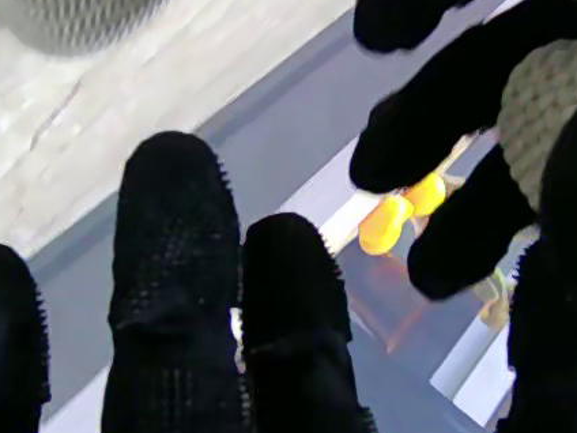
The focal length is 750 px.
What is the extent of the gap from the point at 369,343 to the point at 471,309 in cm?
8.4

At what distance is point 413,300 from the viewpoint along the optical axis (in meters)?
0.51

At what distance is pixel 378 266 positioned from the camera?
52.3cm

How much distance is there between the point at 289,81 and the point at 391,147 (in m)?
0.41

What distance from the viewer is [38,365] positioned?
0.11 m

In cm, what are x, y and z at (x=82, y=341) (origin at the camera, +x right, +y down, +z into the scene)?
(-12.4, 7.6, 45.0)

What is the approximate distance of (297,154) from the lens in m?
0.56

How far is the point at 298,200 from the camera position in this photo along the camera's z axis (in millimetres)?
535

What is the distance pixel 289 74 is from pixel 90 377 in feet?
0.94

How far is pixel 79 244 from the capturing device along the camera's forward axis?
0.48 m

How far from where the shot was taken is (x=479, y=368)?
496 millimetres

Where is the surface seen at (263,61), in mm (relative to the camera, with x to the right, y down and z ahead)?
(-18, -114, 557)

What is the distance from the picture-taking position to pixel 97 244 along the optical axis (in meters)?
0.48

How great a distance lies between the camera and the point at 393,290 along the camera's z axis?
0.52m

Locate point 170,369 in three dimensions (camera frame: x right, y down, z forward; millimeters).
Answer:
(-15, 19, 93)
